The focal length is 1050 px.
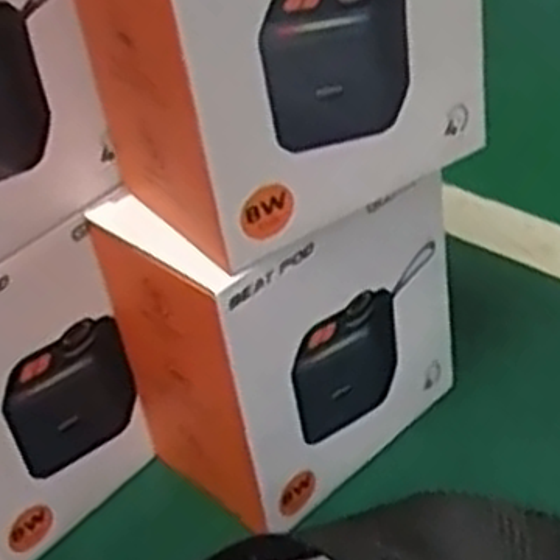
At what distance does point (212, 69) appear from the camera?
26.1 cm

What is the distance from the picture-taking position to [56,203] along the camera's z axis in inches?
12.85

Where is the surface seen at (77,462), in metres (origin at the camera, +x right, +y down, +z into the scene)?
(-0.068, 0.062, 0.375)

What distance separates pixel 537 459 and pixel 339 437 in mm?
87

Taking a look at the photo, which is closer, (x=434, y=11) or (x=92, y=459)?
(x=434, y=11)

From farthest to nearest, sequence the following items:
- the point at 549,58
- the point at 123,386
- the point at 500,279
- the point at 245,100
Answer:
the point at 549,58
the point at 500,279
the point at 123,386
the point at 245,100

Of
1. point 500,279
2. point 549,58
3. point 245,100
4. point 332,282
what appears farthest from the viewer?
point 549,58

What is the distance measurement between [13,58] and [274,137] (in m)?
0.075

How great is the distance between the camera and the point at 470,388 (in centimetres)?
40.9

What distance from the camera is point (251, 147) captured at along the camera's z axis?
27.9 cm

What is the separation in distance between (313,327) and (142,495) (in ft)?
0.370

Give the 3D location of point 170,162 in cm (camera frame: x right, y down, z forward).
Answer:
(-3.1, -3.4, 31.0)

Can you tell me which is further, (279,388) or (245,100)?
(279,388)

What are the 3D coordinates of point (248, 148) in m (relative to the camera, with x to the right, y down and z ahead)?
(-0.008, -0.035, 0.279)

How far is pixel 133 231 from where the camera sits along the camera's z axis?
34.3 cm

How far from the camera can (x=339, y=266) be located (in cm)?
32.8

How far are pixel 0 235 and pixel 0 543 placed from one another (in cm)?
10.7

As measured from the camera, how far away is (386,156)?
0.311m

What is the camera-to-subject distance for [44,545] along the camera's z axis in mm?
376

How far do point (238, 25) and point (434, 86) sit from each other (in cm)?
7.4

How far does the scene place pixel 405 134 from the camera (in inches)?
12.24

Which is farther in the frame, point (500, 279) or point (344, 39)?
point (500, 279)

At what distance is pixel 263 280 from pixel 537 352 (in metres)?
0.170
